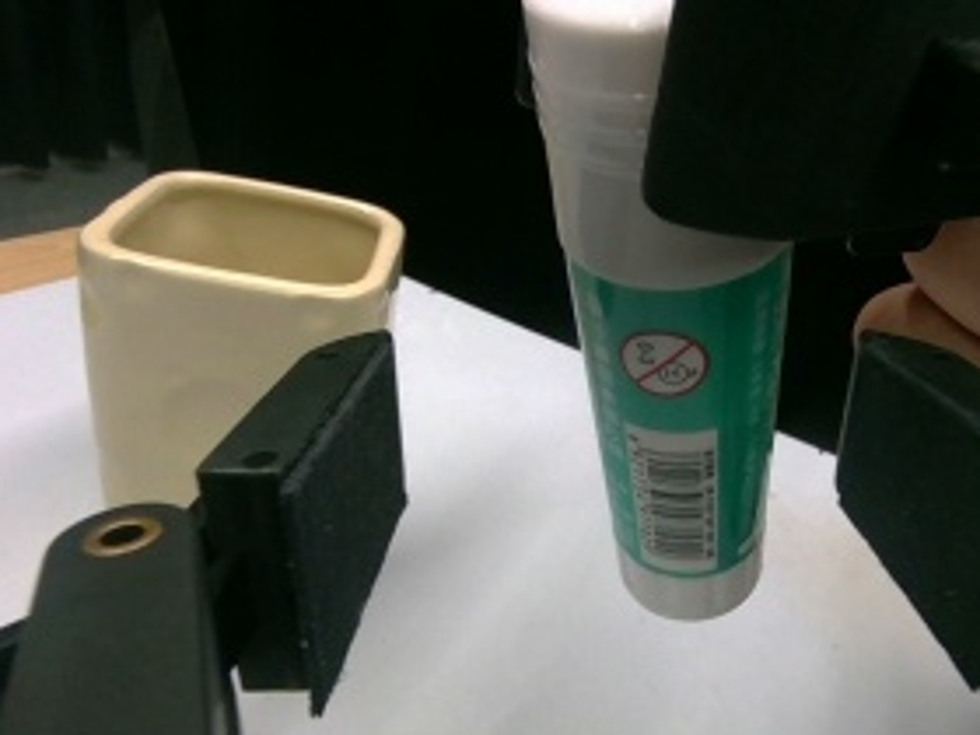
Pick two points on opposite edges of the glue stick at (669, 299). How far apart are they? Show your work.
Physical size ≈ 2.5 cm
Edges: (577, 317), (790, 277)
Apparent size = √((790 - 577)² + (317 - 277)²) = 217 px
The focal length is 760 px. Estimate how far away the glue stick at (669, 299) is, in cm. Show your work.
Depth = focal length × physical size / apparent size = 760 × 2.5 / 217 = 8.8 cm
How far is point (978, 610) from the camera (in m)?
0.082
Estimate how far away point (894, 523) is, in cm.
9.7
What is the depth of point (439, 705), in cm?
22.6
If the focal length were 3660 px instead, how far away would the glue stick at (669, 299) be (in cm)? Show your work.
Depth = focal length × physical size / apparent size = 3660 × 2.5 / 217 = 42.2 cm
